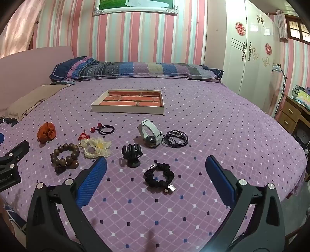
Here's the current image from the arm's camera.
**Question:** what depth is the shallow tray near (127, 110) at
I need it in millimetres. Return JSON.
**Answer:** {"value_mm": 511}

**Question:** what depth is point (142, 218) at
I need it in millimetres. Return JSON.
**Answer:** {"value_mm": 176}

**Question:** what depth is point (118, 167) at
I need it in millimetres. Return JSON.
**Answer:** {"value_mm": 268}

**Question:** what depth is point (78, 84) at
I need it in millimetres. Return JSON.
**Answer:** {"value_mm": 991}

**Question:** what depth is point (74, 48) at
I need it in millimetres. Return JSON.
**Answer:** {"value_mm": 1429}

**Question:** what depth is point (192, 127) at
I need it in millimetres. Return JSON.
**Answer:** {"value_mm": 443}

